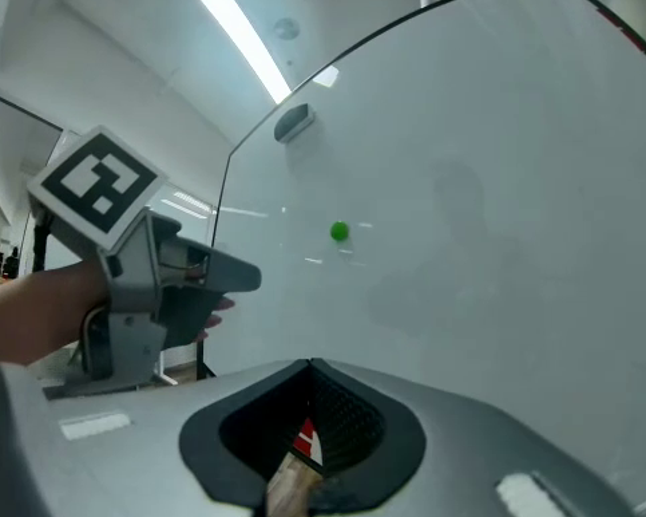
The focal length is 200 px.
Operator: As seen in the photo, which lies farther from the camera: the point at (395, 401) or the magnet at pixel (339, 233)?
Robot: the magnet at pixel (339, 233)
